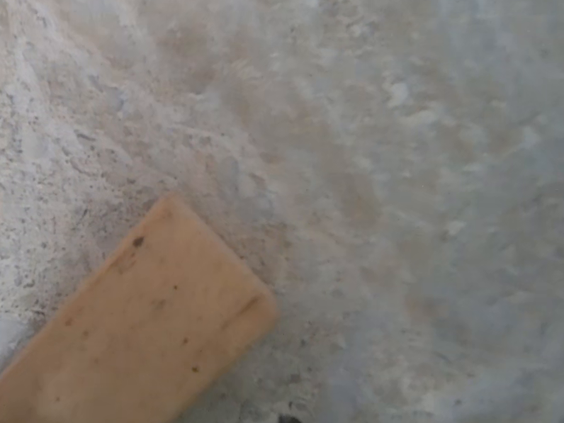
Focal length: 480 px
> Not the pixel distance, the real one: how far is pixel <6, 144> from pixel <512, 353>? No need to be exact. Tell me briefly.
About 114 mm, straight-line.
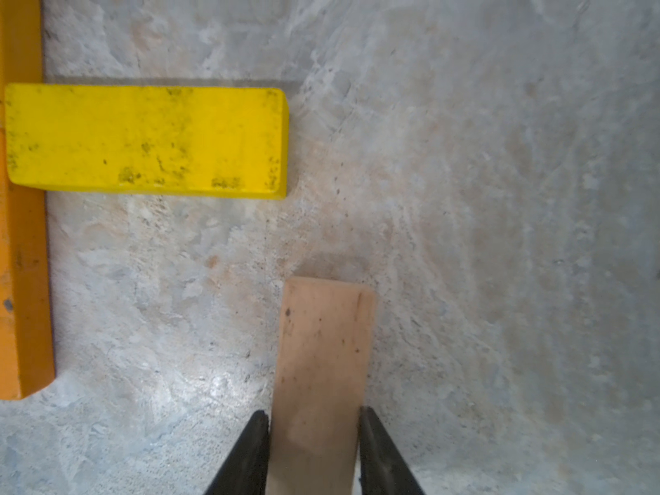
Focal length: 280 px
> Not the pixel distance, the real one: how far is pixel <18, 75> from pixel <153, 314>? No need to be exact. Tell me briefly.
About 89 mm, straight-line.
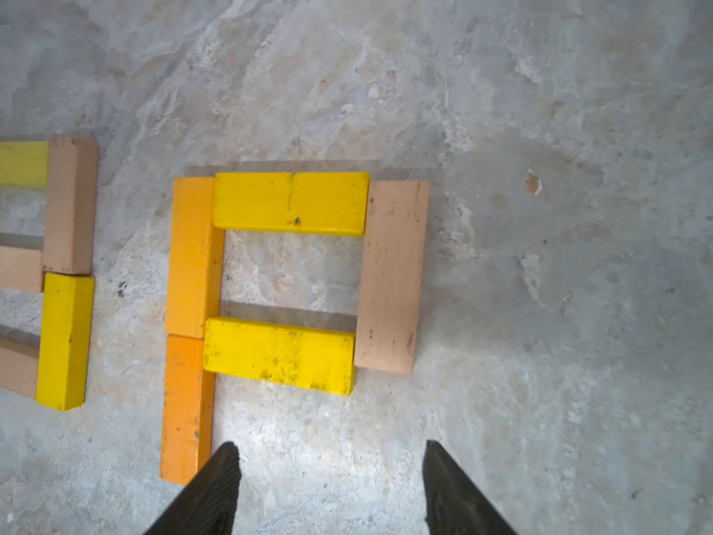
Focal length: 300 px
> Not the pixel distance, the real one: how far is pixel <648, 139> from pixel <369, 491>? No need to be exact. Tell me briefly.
About 215 mm, straight-line.
